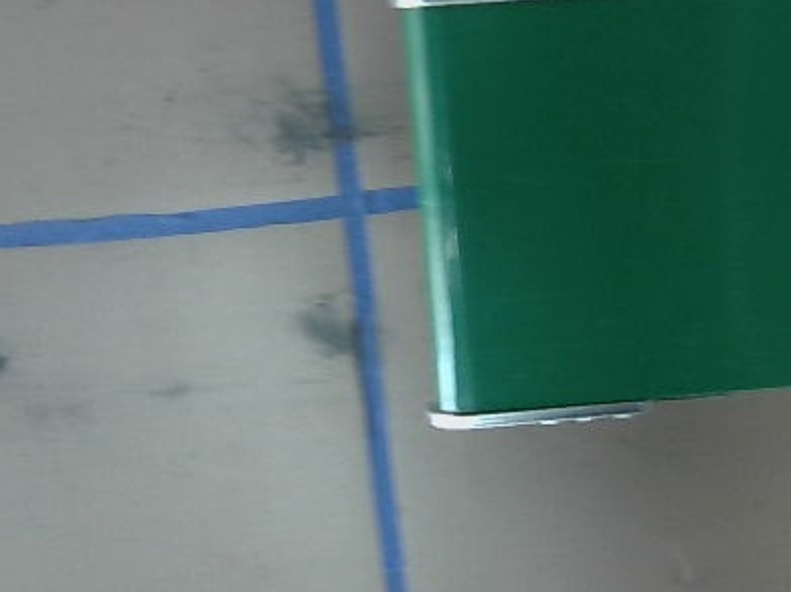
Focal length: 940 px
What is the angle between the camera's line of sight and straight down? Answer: 13 deg.
